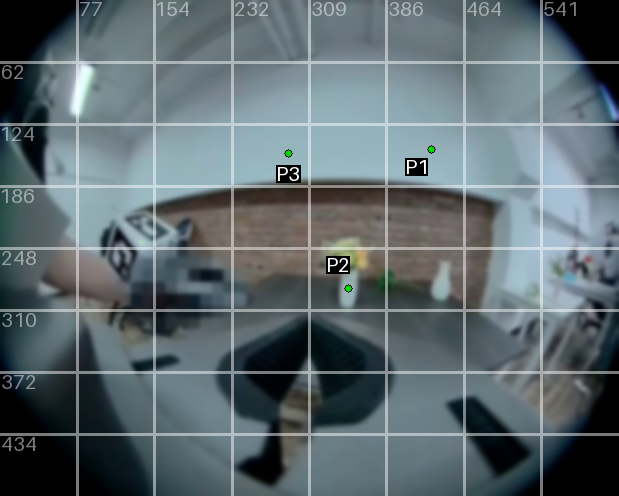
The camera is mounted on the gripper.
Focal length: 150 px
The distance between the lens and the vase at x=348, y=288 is 62.5 cm.
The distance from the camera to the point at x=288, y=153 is 90.3 cm.
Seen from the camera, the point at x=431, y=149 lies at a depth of 71.4 cm.
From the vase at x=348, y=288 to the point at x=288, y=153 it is 92.5 cm.
